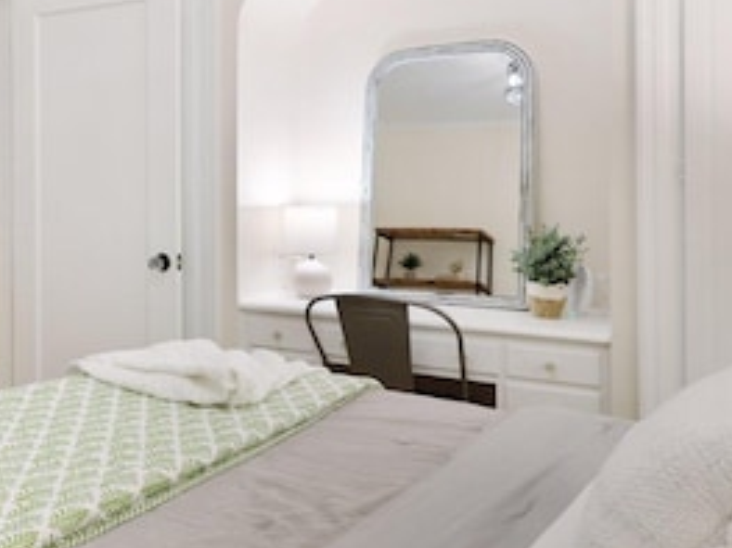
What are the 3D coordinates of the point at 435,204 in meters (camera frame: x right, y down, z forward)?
(0.26, -0.29, 3.68)

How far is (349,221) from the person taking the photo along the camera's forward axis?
12.6 feet

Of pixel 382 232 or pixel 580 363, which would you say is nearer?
pixel 580 363

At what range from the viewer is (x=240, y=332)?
3.41 m

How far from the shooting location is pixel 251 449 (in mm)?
1702

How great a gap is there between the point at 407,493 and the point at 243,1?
230cm

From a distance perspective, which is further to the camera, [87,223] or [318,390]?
[87,223]

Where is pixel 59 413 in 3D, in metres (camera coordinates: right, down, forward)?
(-0.65, 0.30, 1.77)

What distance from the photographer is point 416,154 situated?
3699 millimetres

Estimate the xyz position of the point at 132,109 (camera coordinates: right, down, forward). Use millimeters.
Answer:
(-910, -642, 3243)

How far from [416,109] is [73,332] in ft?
5.56

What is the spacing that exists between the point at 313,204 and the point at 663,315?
1.52 meters

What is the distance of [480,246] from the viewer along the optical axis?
11.9 feet

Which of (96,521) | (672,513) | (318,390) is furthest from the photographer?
(318,390)

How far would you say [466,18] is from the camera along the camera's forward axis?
11.8ft

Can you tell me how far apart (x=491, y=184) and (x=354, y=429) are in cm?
191

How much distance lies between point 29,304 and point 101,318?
0.43m

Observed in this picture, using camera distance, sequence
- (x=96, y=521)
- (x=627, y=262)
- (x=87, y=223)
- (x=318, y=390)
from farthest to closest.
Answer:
(x=87, y=223)
(x=627, y=262)
(x=318, y=390)
(x=96, y=521)

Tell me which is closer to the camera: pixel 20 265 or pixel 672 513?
pixel 672 513

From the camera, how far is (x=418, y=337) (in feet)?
10.4

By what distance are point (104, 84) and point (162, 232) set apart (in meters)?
0.66

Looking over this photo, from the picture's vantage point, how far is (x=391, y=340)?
2920 mm

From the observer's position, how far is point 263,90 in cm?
351
